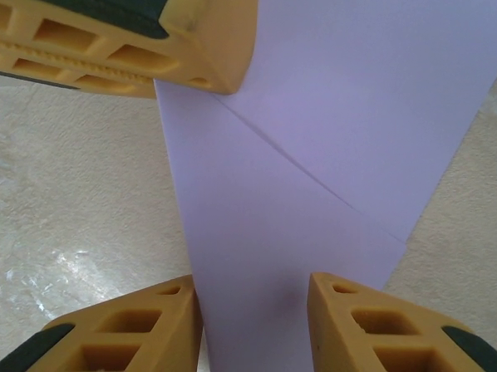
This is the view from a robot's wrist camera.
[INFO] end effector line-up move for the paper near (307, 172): Right 1 inch / up 1 inch
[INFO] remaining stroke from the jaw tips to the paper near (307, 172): 1 inch
